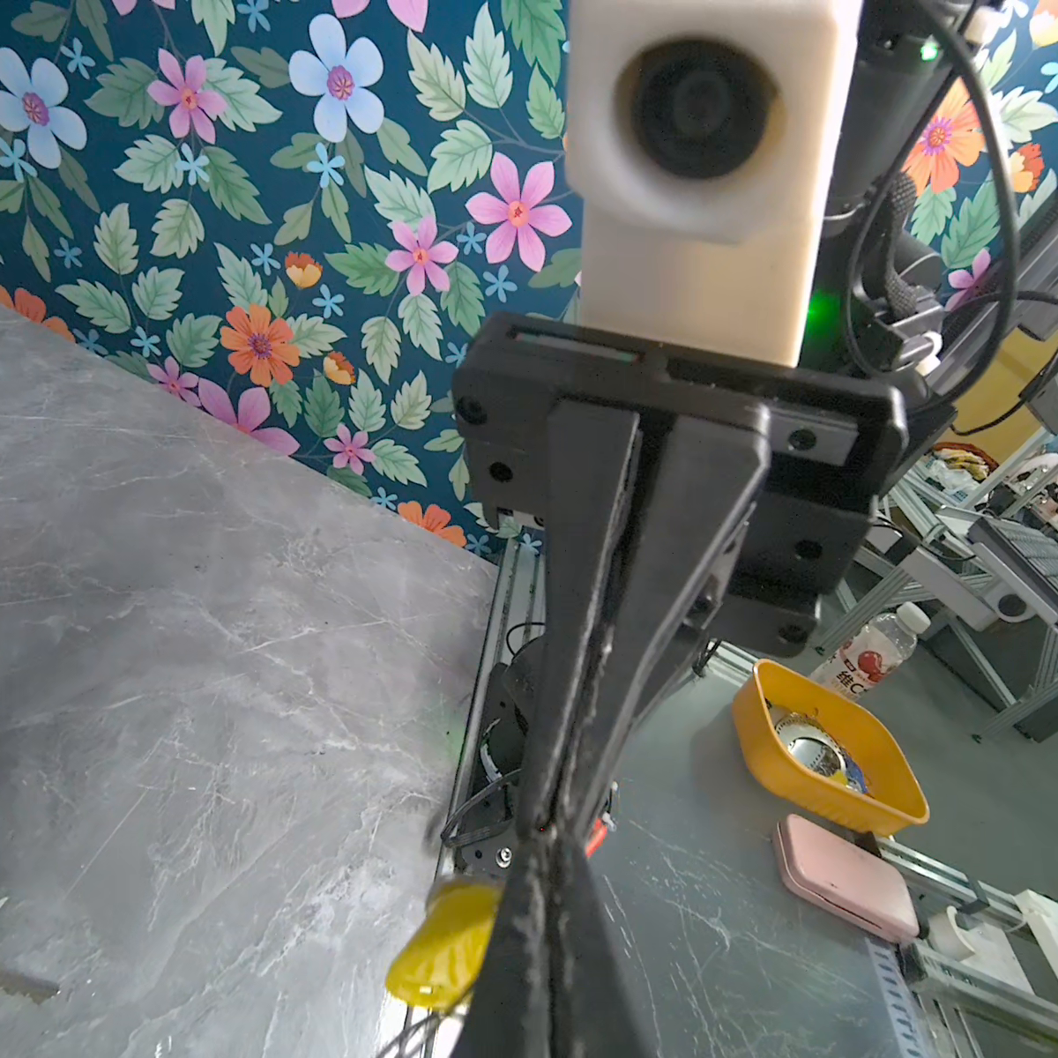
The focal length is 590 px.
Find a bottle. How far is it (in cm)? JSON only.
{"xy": [885, 641], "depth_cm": 82.7}
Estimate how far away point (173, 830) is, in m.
0.372
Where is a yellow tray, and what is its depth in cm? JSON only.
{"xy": [897, 806], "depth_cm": 73.3}
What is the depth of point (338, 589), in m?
0.576
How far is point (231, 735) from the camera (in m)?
0.429
